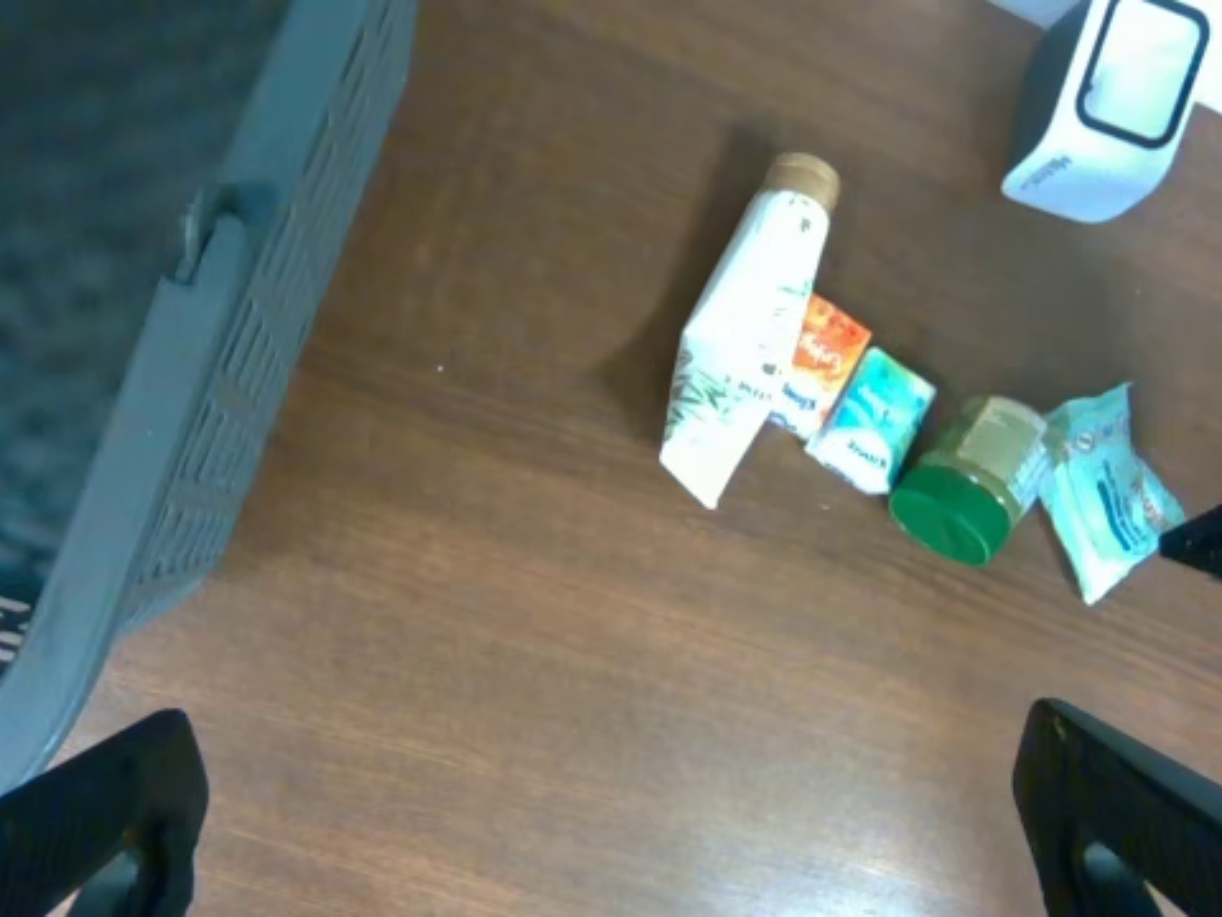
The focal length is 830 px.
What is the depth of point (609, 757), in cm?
46.2
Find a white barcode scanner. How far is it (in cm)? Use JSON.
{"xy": [1108, 90], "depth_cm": 51.3}
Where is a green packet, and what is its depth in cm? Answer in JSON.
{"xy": [1108, 500], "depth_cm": 51.6}
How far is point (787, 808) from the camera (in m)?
0.480
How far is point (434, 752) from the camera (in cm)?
44.3
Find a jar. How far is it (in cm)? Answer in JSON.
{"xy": [966, 495], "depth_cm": 45.9}
